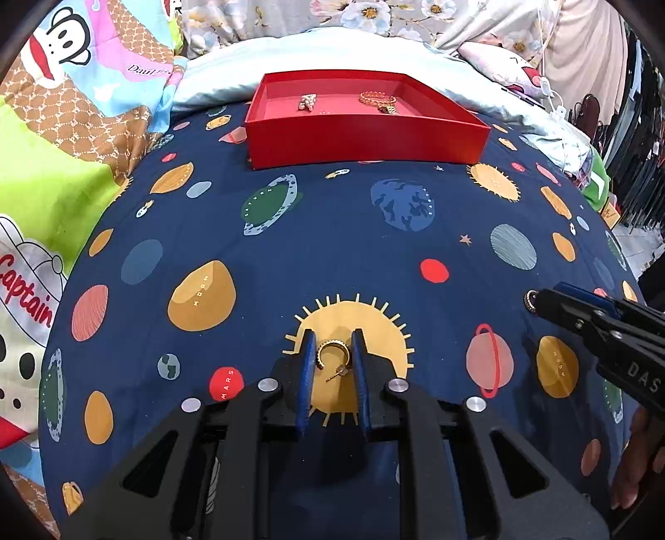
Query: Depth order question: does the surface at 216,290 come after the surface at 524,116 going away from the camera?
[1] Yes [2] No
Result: [2] No
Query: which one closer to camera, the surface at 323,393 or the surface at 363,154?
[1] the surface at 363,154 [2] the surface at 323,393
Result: [2] the surface at 323,393
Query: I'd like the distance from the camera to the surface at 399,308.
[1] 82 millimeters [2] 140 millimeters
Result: [2] 140 millimeters
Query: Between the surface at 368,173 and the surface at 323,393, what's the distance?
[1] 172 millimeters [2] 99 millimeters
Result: [1] 172 millimeters
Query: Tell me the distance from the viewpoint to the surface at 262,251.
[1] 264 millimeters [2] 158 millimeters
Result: [2] 158 millimeters
